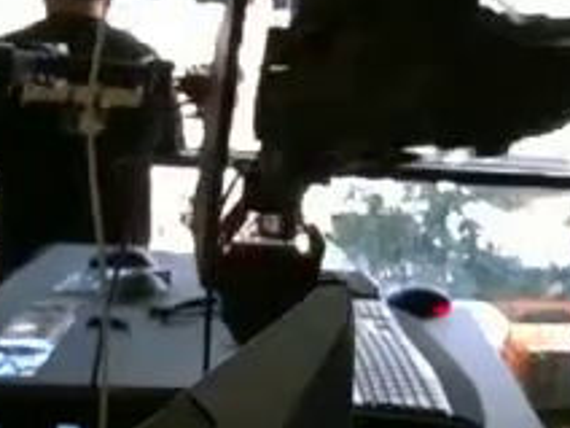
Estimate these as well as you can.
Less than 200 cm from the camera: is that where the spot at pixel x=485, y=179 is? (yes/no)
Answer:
No
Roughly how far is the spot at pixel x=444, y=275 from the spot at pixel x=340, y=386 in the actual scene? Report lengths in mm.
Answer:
3560
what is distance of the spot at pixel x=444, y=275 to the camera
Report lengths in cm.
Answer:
357.7
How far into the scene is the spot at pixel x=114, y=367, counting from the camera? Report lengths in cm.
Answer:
109.3
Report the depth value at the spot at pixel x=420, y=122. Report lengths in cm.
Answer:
38.5
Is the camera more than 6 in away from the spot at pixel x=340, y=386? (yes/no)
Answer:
No
